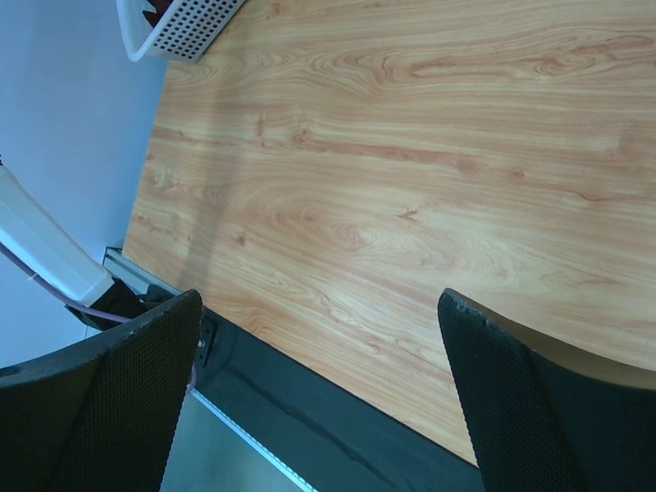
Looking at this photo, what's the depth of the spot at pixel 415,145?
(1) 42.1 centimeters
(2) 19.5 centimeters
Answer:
1
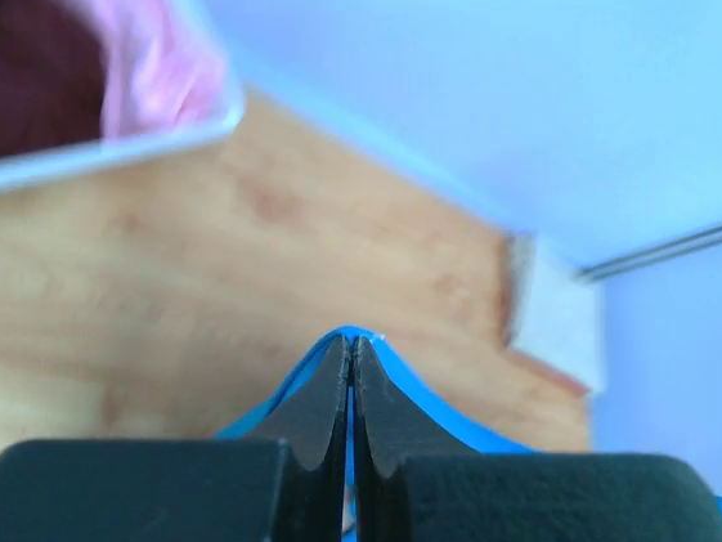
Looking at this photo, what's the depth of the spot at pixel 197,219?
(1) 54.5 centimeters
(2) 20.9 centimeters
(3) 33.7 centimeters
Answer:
1
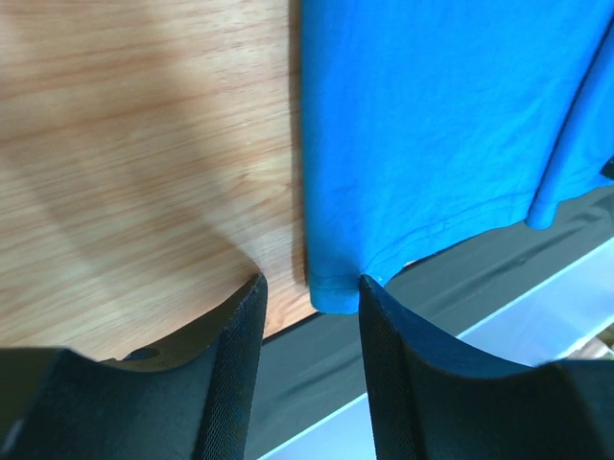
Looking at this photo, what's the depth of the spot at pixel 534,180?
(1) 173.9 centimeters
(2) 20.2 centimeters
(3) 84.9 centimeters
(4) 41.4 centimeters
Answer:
2
